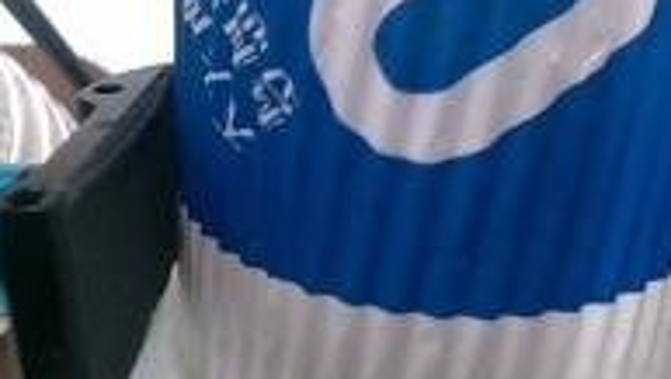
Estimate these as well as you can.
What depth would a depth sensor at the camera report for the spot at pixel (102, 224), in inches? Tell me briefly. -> Looks like 3.0 inches.
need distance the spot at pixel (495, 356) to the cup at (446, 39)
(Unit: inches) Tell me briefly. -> Roughly 1.2 inches in a straight line.
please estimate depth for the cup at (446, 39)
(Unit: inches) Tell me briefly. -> 2.5 inches or so.
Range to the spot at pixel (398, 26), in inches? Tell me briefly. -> 2.5 inches.
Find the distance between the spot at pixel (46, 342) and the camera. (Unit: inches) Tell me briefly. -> The spot at pixel (46, 342) sits about 2.9 inches away.
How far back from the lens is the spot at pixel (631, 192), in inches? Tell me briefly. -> Maybe 2.8 inches.
